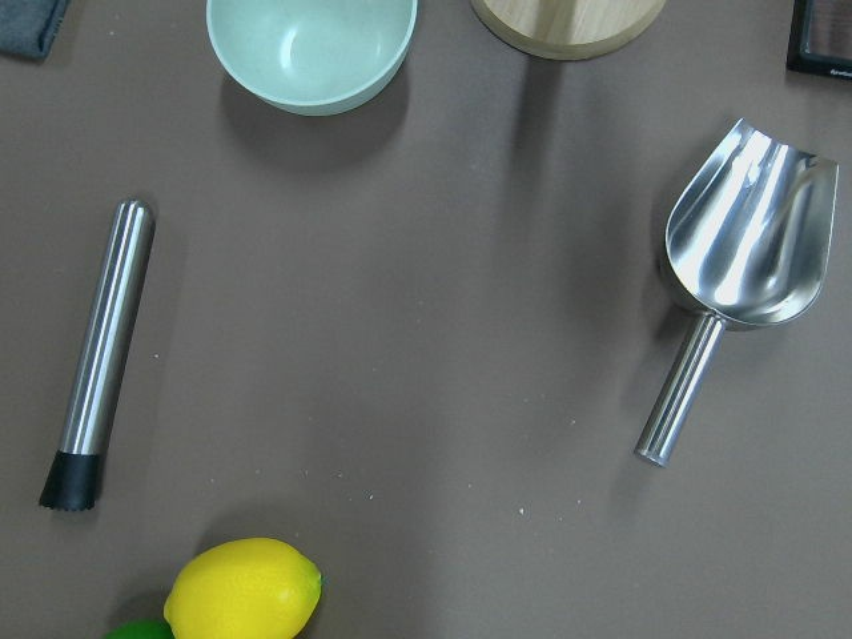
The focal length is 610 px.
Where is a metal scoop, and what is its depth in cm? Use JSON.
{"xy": [750, 222], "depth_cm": 38.9}
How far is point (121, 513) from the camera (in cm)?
40.9
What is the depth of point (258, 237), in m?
0.429
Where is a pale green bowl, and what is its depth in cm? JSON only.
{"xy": [312, 56], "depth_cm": 43.8}
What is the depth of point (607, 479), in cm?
39.4
